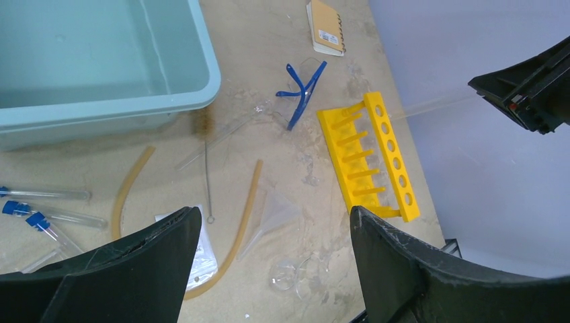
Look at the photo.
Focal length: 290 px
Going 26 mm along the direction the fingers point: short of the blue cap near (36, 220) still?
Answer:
yes
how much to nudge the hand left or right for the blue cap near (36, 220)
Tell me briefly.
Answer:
Taken left-right from the claw, the blue cap near (36, 220) is located 234 mm left.
